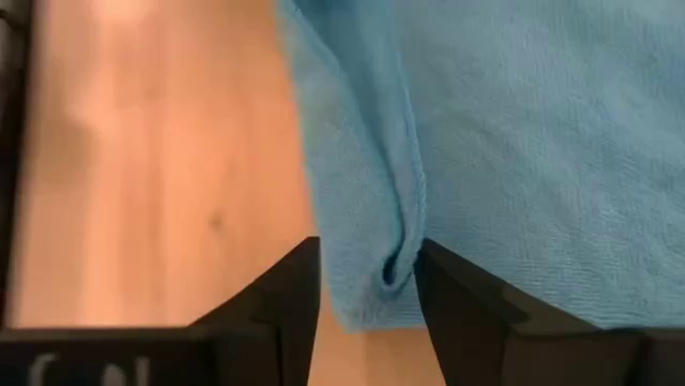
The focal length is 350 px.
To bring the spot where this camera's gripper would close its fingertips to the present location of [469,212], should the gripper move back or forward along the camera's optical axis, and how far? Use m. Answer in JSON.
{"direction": "forward", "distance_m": 0.028}

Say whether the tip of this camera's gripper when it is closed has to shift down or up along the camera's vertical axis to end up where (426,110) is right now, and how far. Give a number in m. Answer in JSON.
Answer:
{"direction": "up", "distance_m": 0.052}

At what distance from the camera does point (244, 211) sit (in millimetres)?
165

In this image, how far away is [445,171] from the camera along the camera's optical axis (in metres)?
0.142

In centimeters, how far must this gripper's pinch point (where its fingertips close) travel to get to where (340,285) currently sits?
3.8

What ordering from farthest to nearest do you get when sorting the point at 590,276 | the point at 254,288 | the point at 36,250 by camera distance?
the point at 36,250, the point at 590,276, the point at 254,288

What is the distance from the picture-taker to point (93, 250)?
18.4cm

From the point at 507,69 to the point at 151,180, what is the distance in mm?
180

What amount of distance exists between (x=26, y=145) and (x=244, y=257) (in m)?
0.165

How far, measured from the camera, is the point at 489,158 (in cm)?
13.9

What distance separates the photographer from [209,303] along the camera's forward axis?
16.2cm

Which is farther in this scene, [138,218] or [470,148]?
[138,218]

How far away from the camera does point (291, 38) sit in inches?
6.64

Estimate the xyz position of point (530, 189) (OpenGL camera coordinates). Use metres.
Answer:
(0.072, 0.000, -0.133)

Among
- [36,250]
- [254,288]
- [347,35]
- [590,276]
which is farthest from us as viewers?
[36,250]

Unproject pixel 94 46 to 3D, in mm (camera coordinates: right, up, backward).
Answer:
(-151, 87, -210)

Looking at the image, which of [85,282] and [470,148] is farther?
[85,282]

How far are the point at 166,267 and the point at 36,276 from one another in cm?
8.6

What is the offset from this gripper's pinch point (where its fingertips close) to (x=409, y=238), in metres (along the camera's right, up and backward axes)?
(0.015, 0.000, -0.023)

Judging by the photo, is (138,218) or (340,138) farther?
(138,218)

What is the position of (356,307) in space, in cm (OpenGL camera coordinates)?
(0.6, -4.6, -13.6)

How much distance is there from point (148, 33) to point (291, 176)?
0.424 ft

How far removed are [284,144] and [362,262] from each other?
0.224 ft

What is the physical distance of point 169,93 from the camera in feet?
0.620

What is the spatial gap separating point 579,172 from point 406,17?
0.324ft

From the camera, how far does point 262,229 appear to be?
0.530 ft

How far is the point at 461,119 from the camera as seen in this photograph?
14.4cm
